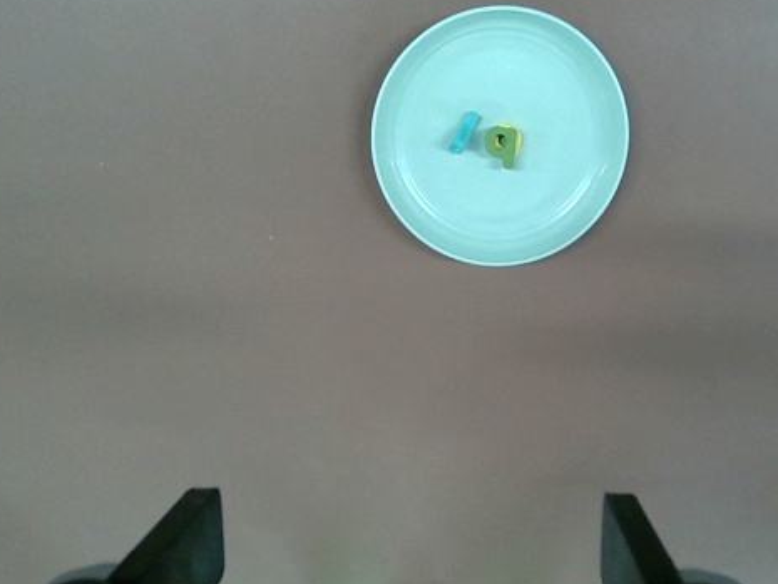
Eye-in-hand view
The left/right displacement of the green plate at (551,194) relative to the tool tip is 9 cm to the right.
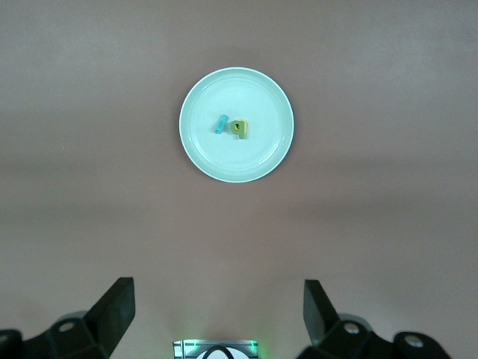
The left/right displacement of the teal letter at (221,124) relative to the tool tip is 2 cm to the left.
